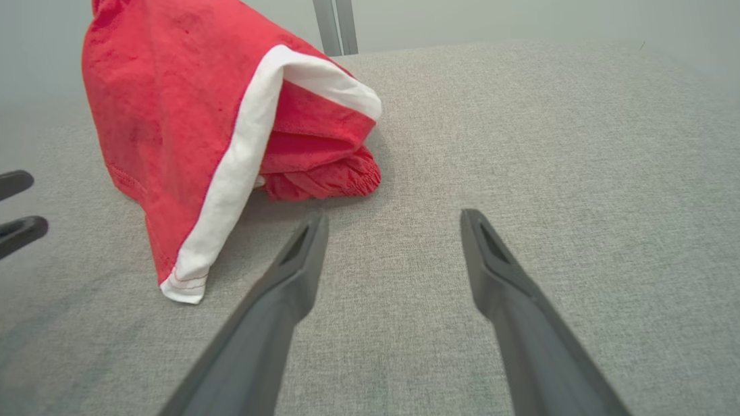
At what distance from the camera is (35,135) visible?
0.359 m

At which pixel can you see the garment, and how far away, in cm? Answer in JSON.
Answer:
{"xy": [186, 105], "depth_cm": 18.4}

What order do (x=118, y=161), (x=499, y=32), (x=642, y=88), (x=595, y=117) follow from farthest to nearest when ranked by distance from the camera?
(x=499, y=32) → (x=642, y=88) → (x=595, y=117) → (x=118, y=161)

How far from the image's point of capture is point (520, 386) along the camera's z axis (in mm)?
66

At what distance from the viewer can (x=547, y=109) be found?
286 millimetres

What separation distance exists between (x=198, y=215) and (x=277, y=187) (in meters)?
0.053

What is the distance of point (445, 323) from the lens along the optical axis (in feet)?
0.588

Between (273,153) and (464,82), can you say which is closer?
(273,153)

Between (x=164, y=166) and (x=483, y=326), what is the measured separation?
0.674 ft

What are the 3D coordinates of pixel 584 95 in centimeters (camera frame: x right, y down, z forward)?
(20.2, -10.6, 29.9)

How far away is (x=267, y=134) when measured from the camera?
166 mm

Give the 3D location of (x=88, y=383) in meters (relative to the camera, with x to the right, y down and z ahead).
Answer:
(-0.153, 0.096, 0.182)

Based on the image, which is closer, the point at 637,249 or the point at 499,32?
the point at 637,249

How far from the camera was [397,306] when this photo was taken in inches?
7.34

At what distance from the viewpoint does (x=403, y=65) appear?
0.381 meters

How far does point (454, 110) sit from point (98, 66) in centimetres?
26.7

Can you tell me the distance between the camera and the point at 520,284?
77 mm

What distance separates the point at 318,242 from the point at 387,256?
114mm
